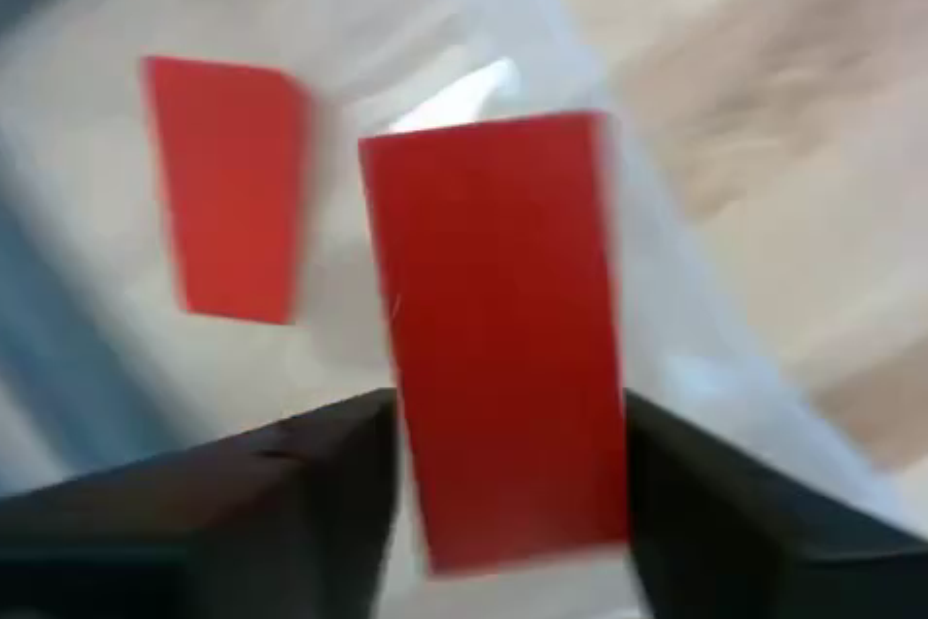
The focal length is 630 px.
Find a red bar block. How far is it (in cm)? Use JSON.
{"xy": [491, 302], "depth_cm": 8.4}
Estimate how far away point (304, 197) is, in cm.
17.0
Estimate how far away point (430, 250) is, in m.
0.083
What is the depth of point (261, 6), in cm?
16.2
